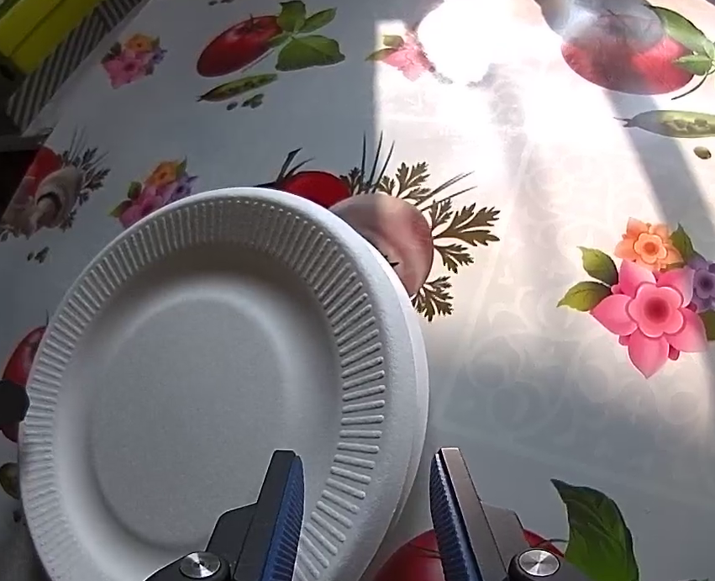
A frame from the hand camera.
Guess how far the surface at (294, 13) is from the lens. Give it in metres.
0.321 metres.

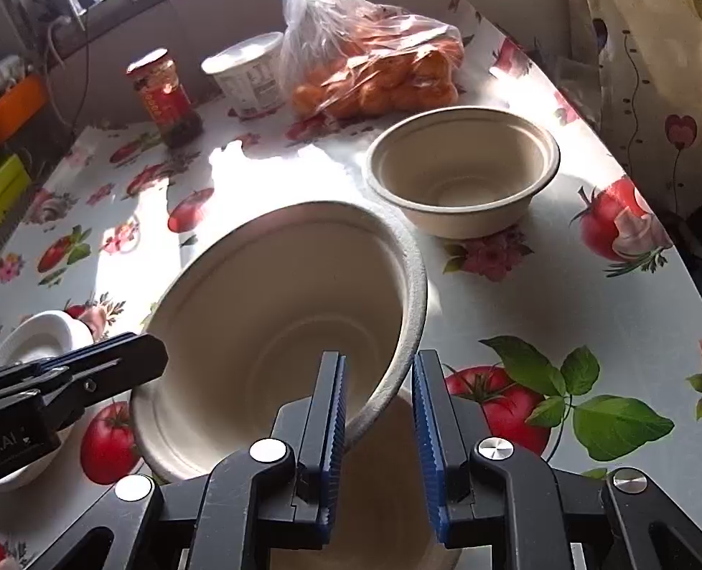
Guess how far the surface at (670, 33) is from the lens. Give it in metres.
0.325 metres.

